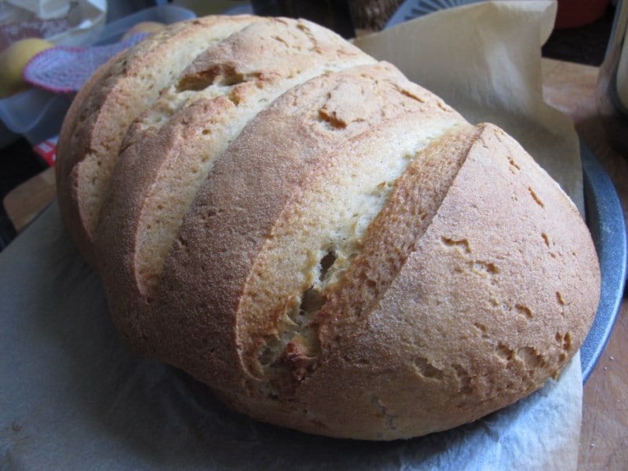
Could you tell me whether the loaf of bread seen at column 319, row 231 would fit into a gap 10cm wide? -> no
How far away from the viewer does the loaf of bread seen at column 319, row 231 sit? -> approx. 35.6cm
